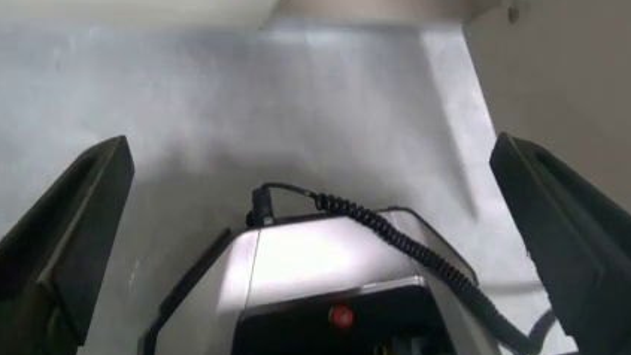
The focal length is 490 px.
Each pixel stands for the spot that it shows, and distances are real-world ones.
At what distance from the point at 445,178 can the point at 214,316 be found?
0.603 m

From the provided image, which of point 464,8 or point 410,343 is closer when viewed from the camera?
point 410,343

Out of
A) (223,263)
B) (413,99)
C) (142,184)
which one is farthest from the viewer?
(413,99)

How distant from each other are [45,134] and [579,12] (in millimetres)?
795

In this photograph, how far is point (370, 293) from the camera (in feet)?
1.960

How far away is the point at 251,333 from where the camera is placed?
1.775 ft

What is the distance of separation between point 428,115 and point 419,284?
1.449 ft

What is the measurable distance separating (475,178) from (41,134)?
0.799 meters

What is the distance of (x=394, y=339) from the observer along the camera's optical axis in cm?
61.0

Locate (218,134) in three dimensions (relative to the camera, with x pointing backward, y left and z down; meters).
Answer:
(-0.796, 0.162, -0.071)

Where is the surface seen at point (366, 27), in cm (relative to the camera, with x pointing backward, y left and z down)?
(-92.5, -9.4, -28.4)

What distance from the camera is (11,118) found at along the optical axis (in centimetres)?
66.9

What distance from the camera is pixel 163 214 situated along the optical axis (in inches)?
29.56

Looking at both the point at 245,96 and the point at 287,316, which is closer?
the point at 287,316

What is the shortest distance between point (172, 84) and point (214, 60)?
8.3 centimetres

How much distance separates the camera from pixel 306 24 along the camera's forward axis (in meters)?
0.876

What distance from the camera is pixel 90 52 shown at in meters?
0.719

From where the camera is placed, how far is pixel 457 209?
3.240ft

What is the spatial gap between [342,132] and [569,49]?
376 millimetres

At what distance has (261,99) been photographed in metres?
0.833

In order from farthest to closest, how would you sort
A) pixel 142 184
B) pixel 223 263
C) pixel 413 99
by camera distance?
pixel 413 99
pixel 142 184
pixel 223 263

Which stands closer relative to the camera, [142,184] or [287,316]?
[287,316]

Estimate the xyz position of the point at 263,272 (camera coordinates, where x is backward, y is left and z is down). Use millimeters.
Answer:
(-547, 60, 107)
